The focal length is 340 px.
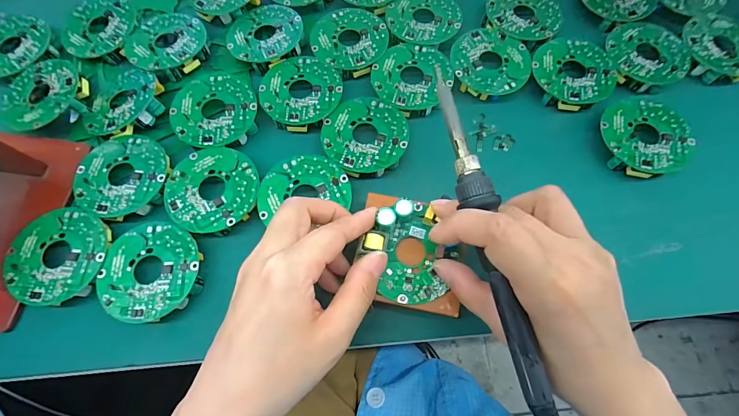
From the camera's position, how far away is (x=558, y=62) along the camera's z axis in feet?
0.923

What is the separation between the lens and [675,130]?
25.8 cm

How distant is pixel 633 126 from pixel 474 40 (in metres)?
0.141

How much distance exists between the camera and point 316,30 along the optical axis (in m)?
0.292

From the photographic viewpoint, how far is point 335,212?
21.8cm

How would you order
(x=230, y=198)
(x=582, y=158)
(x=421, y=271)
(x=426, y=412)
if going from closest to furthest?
(x=421, y=271)
(x=230, y=198)
(x=582, y=158)
(x=426, y=412)

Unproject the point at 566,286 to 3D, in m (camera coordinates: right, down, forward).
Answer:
(0.087, 0.035, 0.152)

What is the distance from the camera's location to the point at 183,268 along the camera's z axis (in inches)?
8.93

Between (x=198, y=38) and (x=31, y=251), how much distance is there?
20.0 cm

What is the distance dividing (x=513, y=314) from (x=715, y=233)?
20.5 cm

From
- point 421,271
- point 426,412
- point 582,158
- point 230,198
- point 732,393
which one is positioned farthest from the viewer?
point 732,393

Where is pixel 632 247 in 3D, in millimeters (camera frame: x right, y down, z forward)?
(189, 28, 246)

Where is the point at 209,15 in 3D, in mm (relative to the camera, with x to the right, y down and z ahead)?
(-142, -170, 304)

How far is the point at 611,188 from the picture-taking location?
26.0cm

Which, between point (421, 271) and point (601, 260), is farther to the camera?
point (421, 271)

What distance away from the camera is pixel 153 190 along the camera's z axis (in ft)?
0.804

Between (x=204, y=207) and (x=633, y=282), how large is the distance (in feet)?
0.998

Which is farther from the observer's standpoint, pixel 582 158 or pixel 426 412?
pixel 426 412

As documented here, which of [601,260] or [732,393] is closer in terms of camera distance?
[601,260]

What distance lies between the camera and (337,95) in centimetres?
27.2

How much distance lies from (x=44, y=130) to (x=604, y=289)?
38.6cm

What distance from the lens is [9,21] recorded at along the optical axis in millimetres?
297

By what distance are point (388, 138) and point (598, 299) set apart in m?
0.165
